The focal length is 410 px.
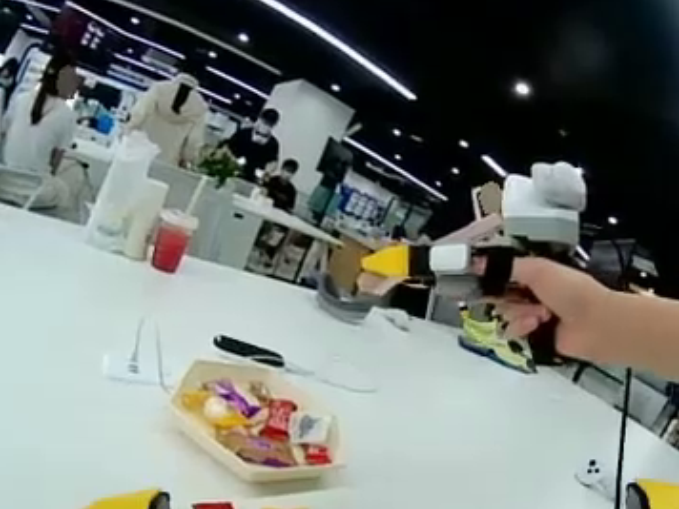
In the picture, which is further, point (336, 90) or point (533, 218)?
point (336, 90)

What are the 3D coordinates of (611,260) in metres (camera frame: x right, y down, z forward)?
(1.502, -0.008, 1.883)

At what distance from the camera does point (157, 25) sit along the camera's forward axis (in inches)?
202.53

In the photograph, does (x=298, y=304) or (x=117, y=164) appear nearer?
(x=117, y=164)

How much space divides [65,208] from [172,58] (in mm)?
5003

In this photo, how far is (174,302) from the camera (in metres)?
0.699

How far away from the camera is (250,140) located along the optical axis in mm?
4025

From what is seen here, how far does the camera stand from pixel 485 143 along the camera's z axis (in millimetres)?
5128

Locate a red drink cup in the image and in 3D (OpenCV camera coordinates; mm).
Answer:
(170,241), at (-363, -36, 816)

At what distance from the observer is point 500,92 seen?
12.461 ft

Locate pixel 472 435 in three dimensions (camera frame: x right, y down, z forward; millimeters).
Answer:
(236, 327, 649)

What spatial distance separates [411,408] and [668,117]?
3.494 metres

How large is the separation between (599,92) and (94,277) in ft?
12.354

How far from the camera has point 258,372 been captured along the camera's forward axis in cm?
52.2

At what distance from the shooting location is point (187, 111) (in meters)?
2.219

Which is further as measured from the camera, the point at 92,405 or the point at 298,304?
the point at 298,304

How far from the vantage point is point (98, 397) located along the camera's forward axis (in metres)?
0.356

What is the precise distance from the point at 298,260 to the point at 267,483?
4.478 meters
